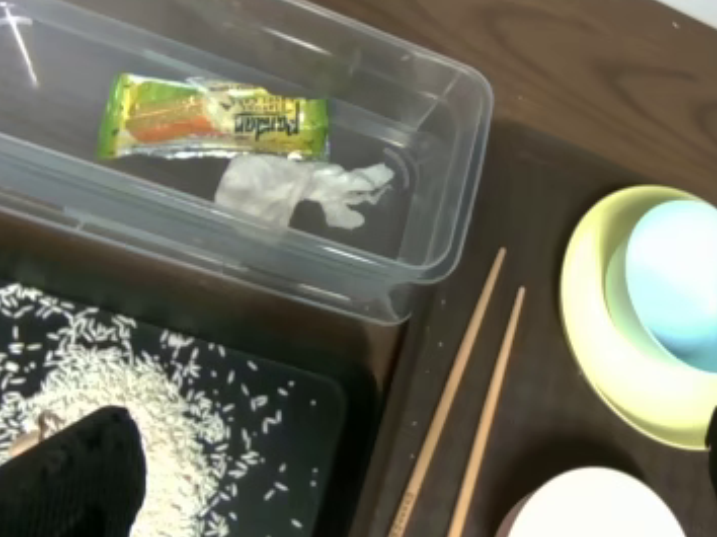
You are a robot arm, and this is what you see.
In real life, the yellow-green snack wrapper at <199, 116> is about 13.3 cm long.
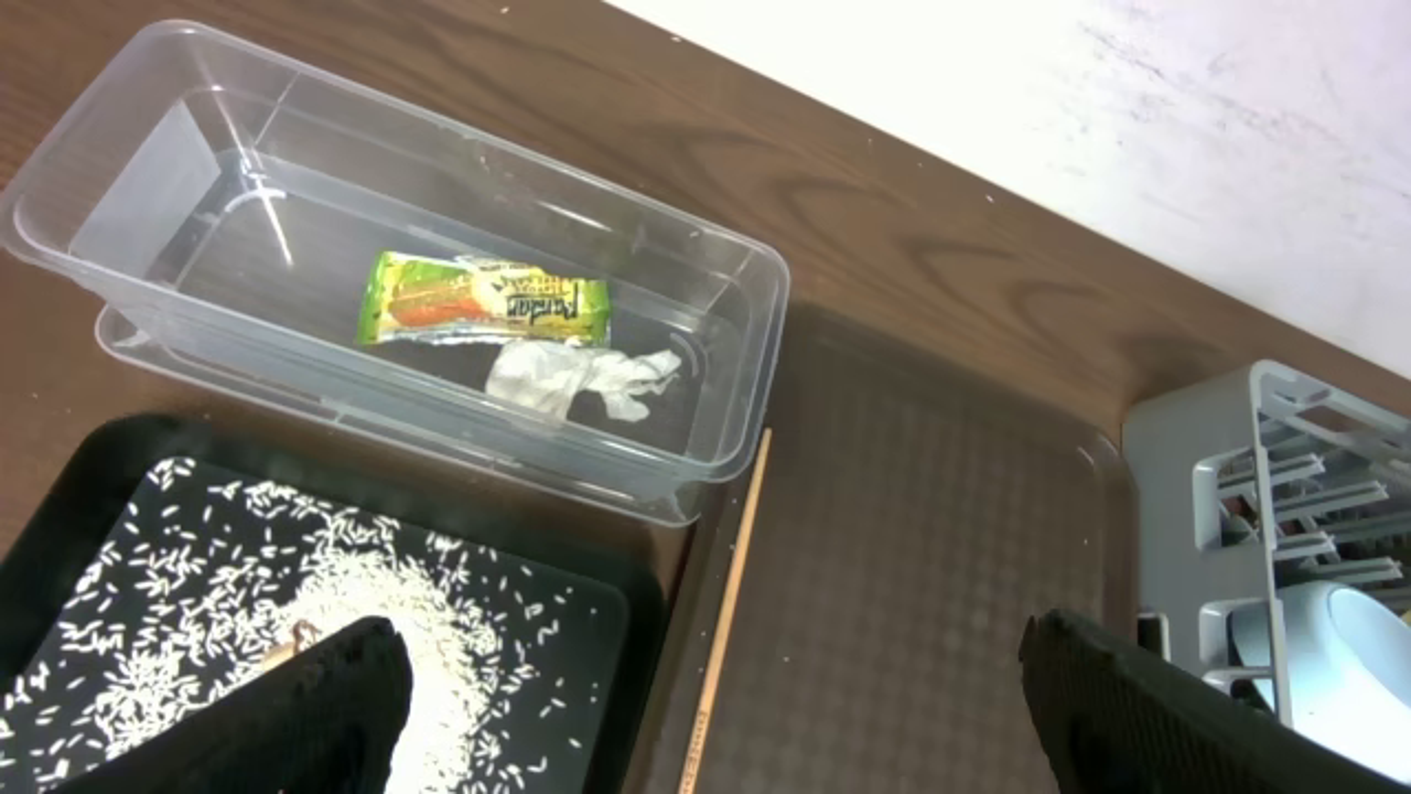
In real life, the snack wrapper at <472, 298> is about 13.4 cm long.
